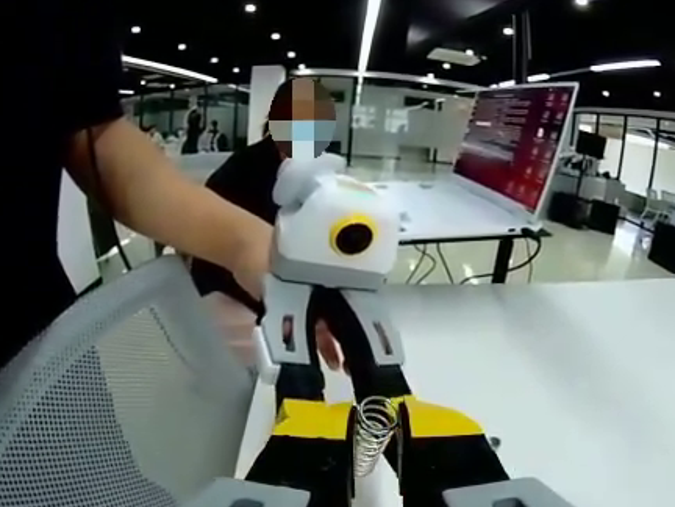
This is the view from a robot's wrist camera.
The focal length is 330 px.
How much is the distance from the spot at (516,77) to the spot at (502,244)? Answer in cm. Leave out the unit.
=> 36.8
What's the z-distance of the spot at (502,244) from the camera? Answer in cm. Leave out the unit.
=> 66.9
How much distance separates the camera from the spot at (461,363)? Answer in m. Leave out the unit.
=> 0.385
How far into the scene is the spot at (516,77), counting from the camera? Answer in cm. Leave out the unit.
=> 53.7
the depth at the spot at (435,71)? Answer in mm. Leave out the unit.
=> 5030
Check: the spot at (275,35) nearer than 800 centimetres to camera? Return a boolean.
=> True
